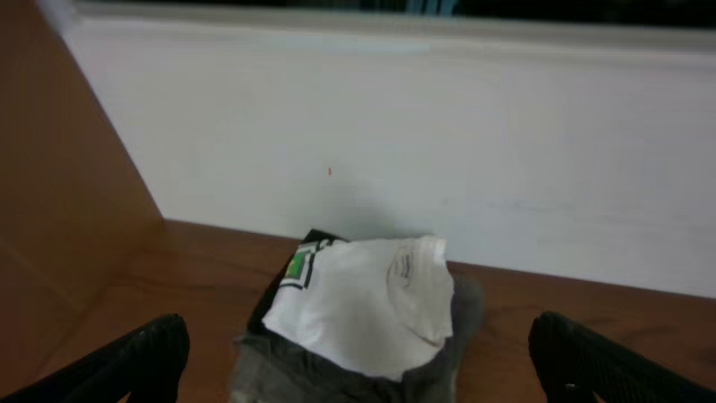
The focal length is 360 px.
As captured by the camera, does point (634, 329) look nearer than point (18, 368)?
No

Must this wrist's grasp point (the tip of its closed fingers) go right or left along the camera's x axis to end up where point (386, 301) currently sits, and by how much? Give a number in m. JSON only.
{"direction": "right", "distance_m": 0.031}

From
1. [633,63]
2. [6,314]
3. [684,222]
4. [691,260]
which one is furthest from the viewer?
[691,260]

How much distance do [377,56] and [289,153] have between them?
200 millimetres

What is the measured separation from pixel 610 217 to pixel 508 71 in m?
0.27

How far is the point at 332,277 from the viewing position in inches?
18.51

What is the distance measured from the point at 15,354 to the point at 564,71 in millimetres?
756

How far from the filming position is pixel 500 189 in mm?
510

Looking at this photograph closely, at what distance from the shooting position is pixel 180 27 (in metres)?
0.43

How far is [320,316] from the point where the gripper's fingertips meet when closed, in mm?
358

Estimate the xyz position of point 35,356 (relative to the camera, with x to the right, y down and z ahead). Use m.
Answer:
(-0.453, 0.214, 0.500)

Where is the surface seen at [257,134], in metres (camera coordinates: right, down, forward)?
(-0.148, -0.096, 0.521)

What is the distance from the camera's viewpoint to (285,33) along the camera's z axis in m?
0.41

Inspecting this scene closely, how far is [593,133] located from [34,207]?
70.0 centimetres

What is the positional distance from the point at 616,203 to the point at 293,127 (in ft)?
1.48

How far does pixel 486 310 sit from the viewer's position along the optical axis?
56.4cm

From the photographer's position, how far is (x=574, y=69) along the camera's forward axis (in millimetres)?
383

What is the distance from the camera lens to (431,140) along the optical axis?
475 mm

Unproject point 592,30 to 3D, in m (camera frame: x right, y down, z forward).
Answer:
(0.246, -0.182, 0.383)

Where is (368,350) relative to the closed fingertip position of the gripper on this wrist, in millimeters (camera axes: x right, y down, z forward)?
(9, 133, 311)

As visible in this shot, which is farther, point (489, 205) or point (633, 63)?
point (489, 205)

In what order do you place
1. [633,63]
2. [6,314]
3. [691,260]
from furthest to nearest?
[691,260] > [6,314] > [633,63]

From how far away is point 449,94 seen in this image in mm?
428

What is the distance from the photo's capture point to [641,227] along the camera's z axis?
0.51 meters

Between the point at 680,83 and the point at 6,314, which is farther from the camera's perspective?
the point at 6,314

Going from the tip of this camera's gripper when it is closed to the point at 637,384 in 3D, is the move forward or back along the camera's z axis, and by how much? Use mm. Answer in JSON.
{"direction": "back", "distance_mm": 34}

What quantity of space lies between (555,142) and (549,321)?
0.42 meters
